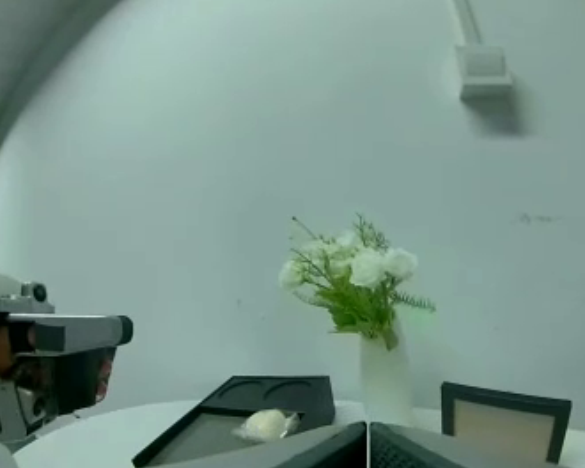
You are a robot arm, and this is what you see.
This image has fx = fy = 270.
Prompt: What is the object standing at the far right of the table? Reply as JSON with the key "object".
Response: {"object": "dark-edged frame"}

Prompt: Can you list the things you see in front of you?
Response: Vase of white flowers, black tray, pale wrapped item, dark frame, white table, wall box, robotic equipment

Prompt: Does the spot at pixel (456,107) sit beyond the 200 mm mark from the camera? True or false?
Response: true

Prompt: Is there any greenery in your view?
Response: Yes, there is.

Prompt: Where along the depth axis is the spot at pixel (300,452), counting from the camera?
Response: approximately 70 mm

Prompt: Could you estimate how far the spot at pixel (300,321) is from the camera?
Response: approximately 504 mm

Prompt: what depth is the point at (268,424) at
Response: approximately 277 mm

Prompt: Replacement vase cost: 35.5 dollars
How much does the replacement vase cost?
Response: The replacement vase costs 35.5 dollars.

